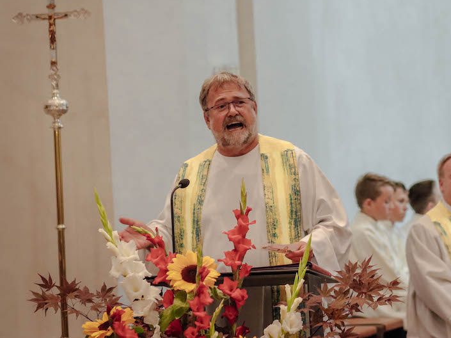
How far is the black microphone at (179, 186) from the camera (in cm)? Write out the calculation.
Edges: (187, 178), (172, 252)
Actual size across the line of sight ≈ 29.9 cm
Size in the image = sqrt((187 - 172)^2 + (252 - 178)^2) = 76 px
Focal length ≈ 1710 px
Depth = focal length * actual size / size in the image = 1710 * 29.9 / 76 = 672.8 cm
